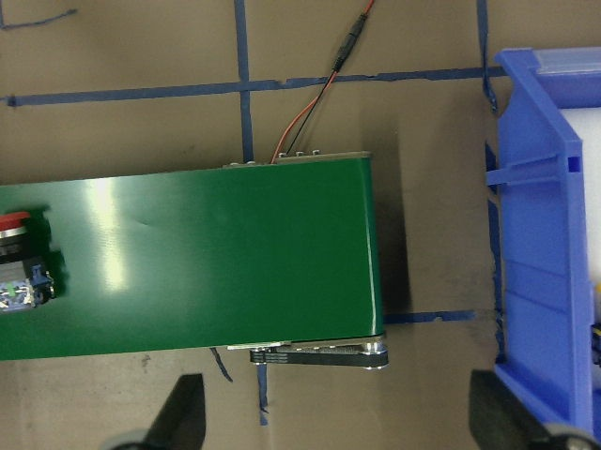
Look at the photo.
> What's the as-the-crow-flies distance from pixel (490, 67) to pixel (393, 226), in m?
Roughly 0.181 m.
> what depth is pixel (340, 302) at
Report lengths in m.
Roughly 0.364 m.
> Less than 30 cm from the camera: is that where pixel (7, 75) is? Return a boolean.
False
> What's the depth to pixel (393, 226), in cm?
Roughly 43.1 cm.
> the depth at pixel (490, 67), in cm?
Roughly 42.5 cm.
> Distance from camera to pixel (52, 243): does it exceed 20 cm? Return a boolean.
True
